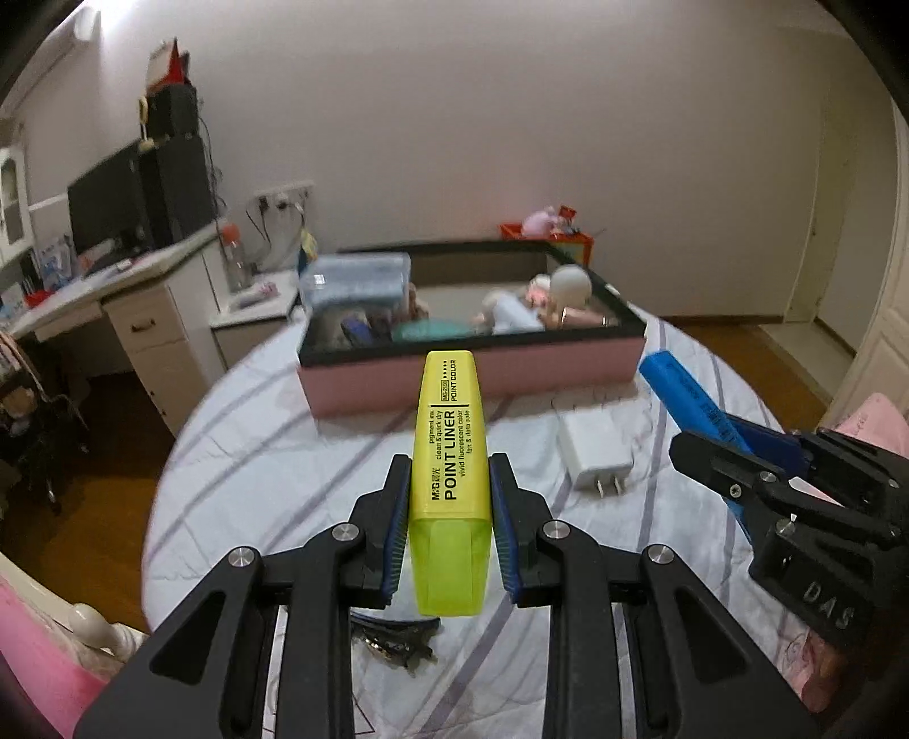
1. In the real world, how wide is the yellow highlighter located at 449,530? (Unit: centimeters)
2.4 centimeters.
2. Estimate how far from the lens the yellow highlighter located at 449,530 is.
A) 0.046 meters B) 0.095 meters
B) 0.095 meters
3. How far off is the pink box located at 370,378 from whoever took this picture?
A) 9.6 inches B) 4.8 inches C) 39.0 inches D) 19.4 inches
A) 9.6 inches
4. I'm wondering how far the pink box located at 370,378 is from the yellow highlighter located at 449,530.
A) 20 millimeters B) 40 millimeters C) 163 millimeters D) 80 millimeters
C) 163 millimeters
